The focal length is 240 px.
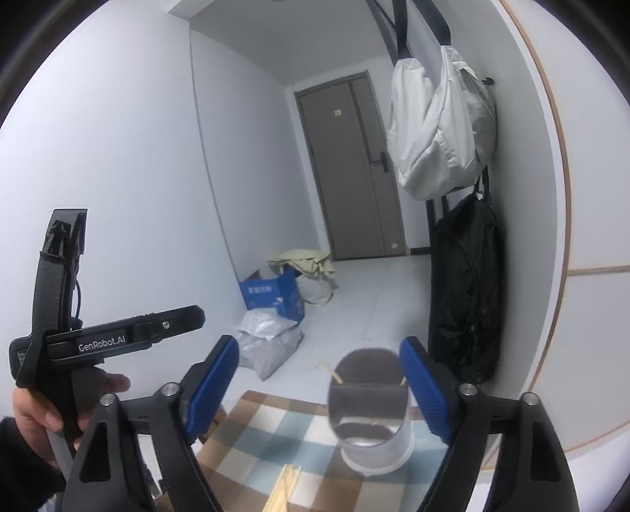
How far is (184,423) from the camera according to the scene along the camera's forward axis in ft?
0.20

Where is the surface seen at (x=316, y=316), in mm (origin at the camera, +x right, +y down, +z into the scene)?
(-23, 305, 1645)

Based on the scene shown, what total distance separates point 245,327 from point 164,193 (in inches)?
34.41

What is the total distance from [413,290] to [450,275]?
1355 millimetres

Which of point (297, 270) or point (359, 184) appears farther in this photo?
point (359, 184)

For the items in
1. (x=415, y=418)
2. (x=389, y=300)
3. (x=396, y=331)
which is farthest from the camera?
(x=389, y=300)

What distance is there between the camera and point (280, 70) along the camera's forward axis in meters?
2.03

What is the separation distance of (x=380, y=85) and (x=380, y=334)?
2.30 metres

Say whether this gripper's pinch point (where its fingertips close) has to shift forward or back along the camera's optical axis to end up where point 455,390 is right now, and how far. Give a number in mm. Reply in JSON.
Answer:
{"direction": "back", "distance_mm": 54}

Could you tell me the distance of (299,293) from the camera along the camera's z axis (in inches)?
63.90

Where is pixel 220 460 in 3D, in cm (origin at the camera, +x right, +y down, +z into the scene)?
(-18.3, 34.8, 31.6)

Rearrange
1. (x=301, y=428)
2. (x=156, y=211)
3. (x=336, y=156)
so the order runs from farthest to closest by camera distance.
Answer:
(x=336, y=156) > (x=156, y=211) > (x=301, y=428)

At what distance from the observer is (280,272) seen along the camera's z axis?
5.908ft

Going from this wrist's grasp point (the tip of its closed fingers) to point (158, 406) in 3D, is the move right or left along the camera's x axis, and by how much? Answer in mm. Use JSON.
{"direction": "left", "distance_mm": 60}

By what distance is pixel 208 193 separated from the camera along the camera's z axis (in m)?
1.26

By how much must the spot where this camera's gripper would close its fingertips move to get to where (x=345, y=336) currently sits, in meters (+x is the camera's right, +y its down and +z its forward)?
(0.145, 0.333, 1.229)

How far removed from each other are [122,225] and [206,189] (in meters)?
0.58

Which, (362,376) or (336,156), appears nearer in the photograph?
(362,376)

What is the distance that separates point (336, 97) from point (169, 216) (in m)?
2.06

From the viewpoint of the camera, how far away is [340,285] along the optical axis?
6.722 feet

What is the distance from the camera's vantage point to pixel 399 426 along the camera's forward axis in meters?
0.23

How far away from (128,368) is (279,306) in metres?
0.93

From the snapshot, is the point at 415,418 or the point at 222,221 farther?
the point at 222,221

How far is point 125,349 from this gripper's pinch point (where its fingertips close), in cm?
12.2

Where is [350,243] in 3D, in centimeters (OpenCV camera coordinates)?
(33.2, -31.0, 261.8)

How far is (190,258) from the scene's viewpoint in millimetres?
1143

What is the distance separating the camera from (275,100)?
6.405ft
